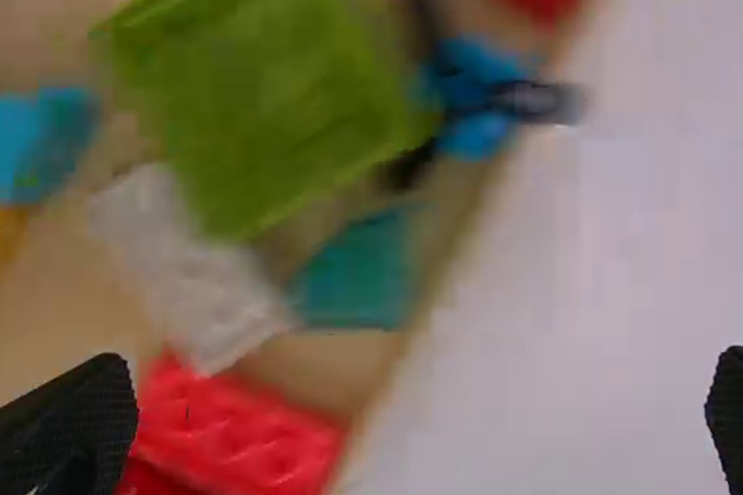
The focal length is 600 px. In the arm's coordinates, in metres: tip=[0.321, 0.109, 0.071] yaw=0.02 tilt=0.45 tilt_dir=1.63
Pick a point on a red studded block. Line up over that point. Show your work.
Red studded block: at (240, 437)
Spot straight below the gripper: (429, 272)
Offset right in the image ≈ -0.059 m
Offset up in the image ≈ -0.050 m
Image right, in the arm's axes = (cos(yaw), sin(yaw)) = (cos(0.02), sin(0.02)) = (1.000, 0.020)
Image up, in the arm's axes = (-sin(yaw), cos(yaw)) = (-0.020, 1.000)
Move = offset right · image right + offset up · image up = -0.059 · (1.000, 0.020) + (-0.050) · (-0.020, 1.000) = (-0.058, -0.051) m
Goal = tip + move = (0.321, 0.109) + (-0.058, -0.051) = (0.263, 0.058) m
Length of the move = √((-0.058)² + (-0.051)²) = 0.077 m
Lined up before the move (within 0.02 m)? 0.077 ≥ 0.02, so no
